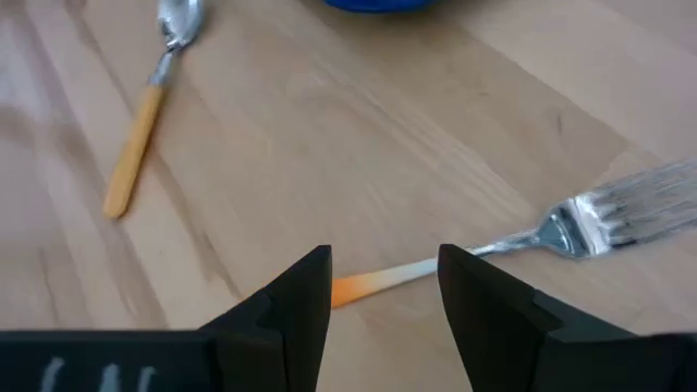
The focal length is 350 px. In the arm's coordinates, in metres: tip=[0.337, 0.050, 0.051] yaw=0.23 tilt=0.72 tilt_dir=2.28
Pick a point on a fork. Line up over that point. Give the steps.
Fork: at (523, 240)
Going straight down, the gripper lands at: (423, 271)
Gap right in the image ≈ 0.044 m
Gap up in the image ≈ 0.012 m
Image right, in the arm's axes = (cos(yaw), sin(yaw)) = (cos(0.23), sin(0.23)) = (0.974, 0.228)
Image up, in the arm's axes = (-sin(yaw), cos(yaw)) = (-0.228, 0.974)
Move = gap right × image right + gap up × image up = 0.044 × (0.974, 0.228) + 0.012 × (-0.228, 0.974) = (0.040, 0.022) m
Goal = tip + move = (0.337, 0.050) + (0.040, 0.022) = (0.377, 0.072) m
Distance to move = √(0.040² + 0.022²) = 0.046 m
Lined up to begin with (within 0.02 m)? 0.046 ≥ 0.02, so no
